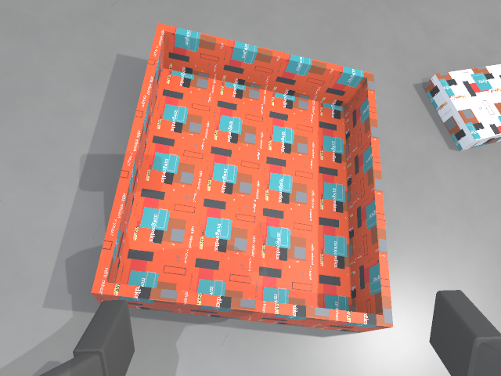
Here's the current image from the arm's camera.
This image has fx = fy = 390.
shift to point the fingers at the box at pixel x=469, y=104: right by 25.2 centimetres; up by 3.4 centimetres
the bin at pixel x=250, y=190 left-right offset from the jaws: left by 0.9 centimetres
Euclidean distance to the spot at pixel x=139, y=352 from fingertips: 20.7 centimetres
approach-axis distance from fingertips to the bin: 24.2 centimetres
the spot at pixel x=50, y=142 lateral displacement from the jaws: left by 19.0 centimetres
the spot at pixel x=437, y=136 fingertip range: 40.8 centimetres
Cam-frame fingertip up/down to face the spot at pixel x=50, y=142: up
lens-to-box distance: 46.6 centimetres
